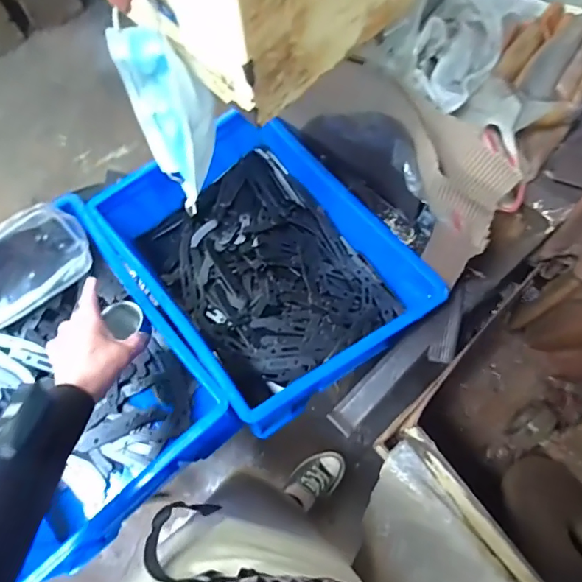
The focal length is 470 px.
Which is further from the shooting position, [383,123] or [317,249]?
[317,249]

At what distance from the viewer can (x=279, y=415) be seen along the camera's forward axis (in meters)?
0.648

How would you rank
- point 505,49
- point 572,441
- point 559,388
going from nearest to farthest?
point 505,49 < point 572,441 < point 559,388

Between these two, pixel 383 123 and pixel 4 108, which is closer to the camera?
pixel 383 123

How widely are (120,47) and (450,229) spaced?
0.370 m

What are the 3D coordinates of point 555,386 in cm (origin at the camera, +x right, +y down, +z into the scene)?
(36.0, 13.0, 64.1)

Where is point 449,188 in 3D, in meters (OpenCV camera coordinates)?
(0.158, -0.103, 0.473)

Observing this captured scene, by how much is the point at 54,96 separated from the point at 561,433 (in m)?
1.868

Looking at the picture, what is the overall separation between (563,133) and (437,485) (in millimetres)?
405

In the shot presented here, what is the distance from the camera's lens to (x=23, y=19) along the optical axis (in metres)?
1.728

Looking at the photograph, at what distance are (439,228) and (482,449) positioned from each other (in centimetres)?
30.5

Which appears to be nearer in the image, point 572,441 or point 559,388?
point 572,441

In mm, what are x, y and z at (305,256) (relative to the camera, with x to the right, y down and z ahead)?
(22, -52, 717)

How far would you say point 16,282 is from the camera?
0.649m

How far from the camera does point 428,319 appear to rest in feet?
2.112

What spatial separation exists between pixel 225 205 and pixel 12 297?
0.334 m

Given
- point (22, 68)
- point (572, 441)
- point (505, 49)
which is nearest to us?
point (505, 49)

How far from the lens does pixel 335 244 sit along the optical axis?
71.9 cm

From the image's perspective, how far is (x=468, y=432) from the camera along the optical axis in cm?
64.0

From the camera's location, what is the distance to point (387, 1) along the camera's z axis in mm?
373

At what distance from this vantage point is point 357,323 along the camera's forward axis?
68.8cm

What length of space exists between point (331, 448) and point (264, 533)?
718mm

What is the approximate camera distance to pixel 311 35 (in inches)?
13.20
